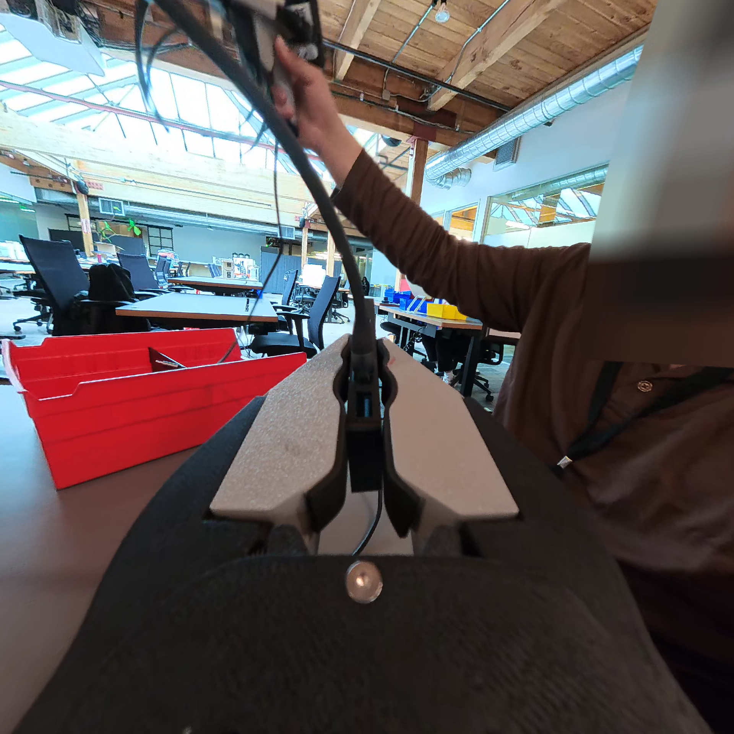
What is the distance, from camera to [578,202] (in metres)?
3.601

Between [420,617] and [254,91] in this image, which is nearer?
[420,617]

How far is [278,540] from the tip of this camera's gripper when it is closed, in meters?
0.107

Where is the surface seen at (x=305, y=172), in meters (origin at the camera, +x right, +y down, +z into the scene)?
(-0.017, -0.054, 0.085)

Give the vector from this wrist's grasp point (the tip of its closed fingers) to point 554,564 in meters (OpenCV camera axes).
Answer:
(0.034, 0.051, -0.097)

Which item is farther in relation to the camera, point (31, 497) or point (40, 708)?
point (31, 497)

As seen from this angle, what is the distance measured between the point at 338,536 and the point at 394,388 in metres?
0.214

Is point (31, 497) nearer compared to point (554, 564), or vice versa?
point (554, 564)

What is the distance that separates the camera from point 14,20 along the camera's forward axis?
2308mm

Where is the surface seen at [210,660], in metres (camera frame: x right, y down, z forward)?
(-0.021, 0.040, 0.042)

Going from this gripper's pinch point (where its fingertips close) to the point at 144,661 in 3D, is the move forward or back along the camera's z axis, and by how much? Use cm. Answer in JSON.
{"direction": "back", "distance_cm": 11.0}

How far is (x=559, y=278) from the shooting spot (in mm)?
426

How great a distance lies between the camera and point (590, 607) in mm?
50

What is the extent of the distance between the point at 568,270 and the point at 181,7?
473mm

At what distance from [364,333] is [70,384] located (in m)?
0.503

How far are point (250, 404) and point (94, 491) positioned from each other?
311mm

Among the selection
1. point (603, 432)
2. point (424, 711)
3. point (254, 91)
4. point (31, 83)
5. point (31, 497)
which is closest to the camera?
point (424, 711)

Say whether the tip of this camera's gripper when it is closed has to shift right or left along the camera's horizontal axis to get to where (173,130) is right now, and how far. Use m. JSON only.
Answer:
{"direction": "left", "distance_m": 3.105}

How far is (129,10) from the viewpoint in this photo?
2.938 metres

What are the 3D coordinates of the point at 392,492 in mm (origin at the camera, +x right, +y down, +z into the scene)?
(6, 30, 73)

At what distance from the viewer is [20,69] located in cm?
401.9

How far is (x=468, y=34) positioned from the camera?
10.137ft

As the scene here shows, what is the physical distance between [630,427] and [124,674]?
415 mm

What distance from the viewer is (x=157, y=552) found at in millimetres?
57

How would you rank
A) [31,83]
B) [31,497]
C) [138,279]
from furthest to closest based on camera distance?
[31,83] > [138,279] > [31,497]

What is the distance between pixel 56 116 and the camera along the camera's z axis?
4895 mm

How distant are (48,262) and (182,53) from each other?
9.927ft
